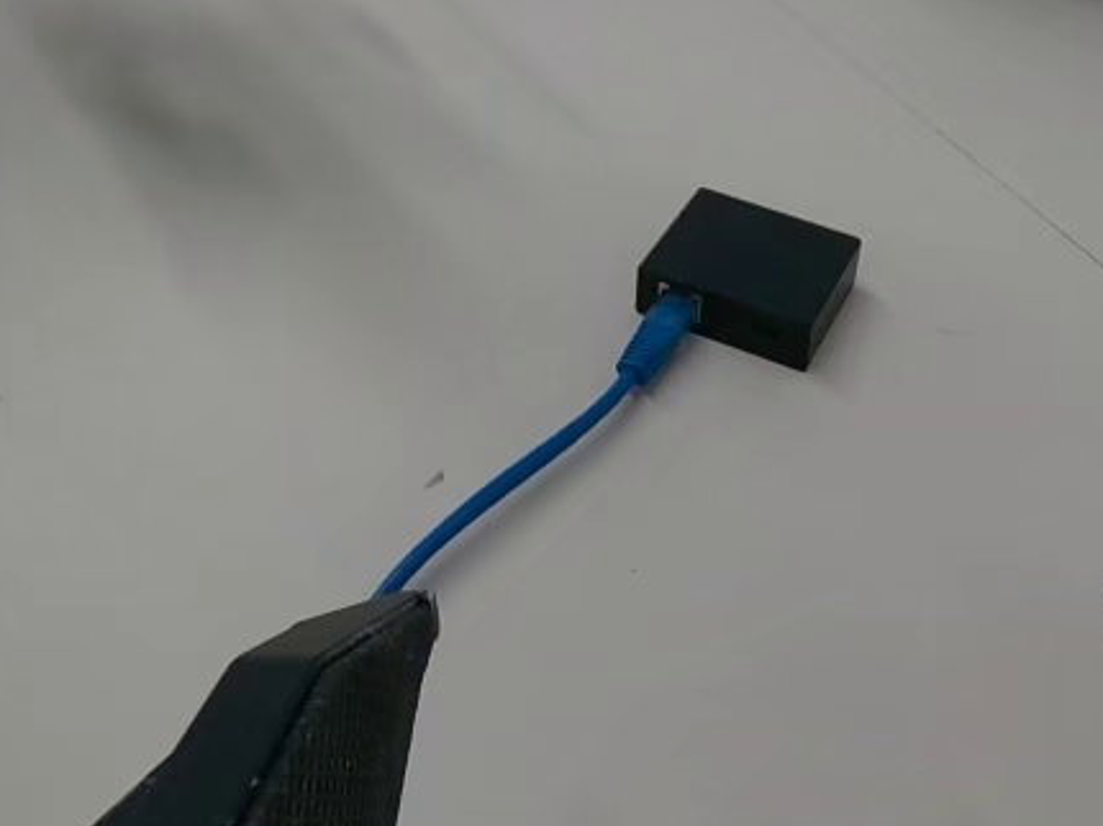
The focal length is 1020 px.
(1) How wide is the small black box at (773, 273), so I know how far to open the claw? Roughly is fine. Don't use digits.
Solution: Fifty-six millimetres.
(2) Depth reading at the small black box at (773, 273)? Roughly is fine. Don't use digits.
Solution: Two hundred eighty-nine millimetres.
